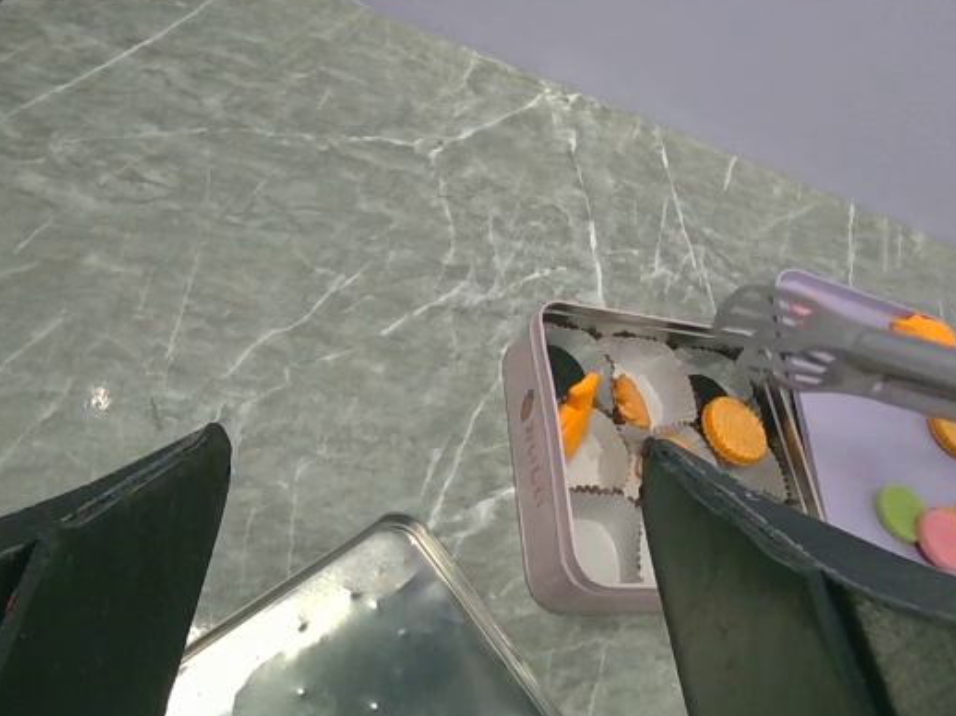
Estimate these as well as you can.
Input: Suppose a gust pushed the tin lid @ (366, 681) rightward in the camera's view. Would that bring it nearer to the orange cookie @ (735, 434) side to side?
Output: yes
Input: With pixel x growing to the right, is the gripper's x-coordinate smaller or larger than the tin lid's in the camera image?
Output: larger
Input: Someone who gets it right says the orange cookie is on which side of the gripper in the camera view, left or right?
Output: right
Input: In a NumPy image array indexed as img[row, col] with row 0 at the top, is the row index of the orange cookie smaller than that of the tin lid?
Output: yes
